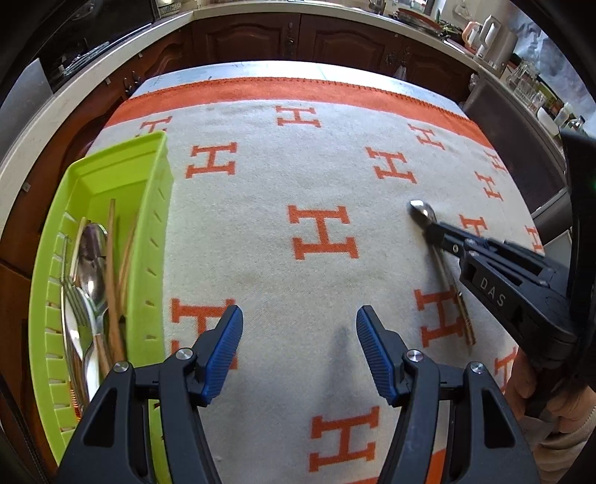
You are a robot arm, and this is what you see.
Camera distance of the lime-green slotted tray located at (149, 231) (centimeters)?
12.4 centimeters

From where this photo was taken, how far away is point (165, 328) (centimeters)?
13.1 centimeters

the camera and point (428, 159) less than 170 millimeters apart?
no

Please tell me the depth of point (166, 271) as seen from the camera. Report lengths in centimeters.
14.7 centimeters

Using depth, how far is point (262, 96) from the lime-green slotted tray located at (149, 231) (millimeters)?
227 millimeters

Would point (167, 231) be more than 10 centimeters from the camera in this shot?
yes

